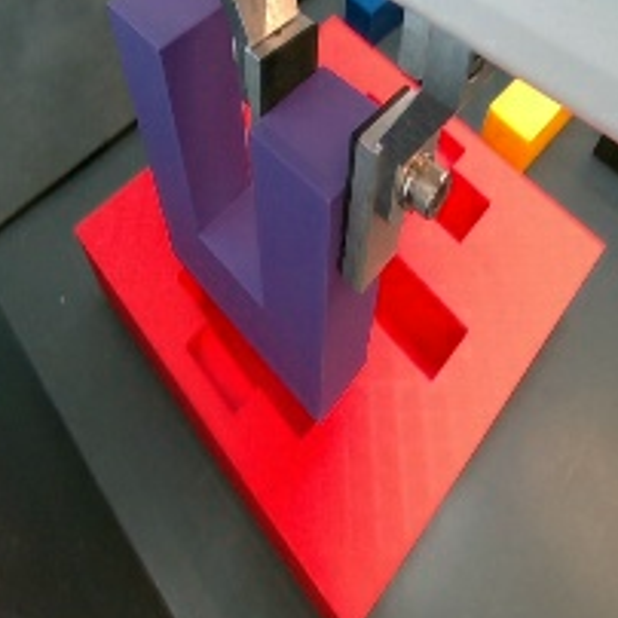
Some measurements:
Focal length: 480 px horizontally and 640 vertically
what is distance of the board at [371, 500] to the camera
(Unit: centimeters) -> Around 23.1 cm.
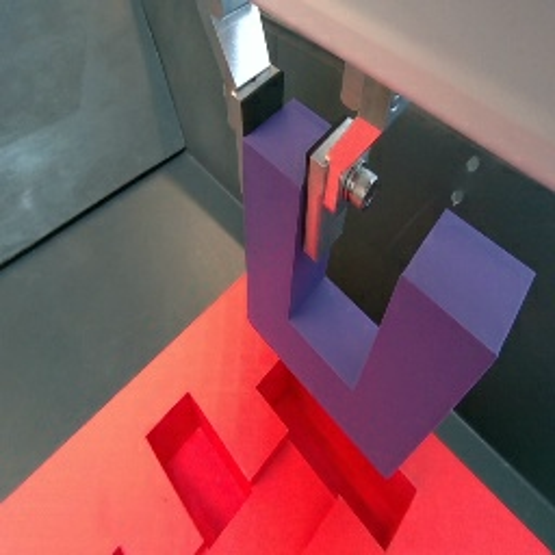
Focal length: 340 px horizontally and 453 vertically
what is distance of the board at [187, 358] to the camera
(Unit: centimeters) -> Around 24.1 cm.
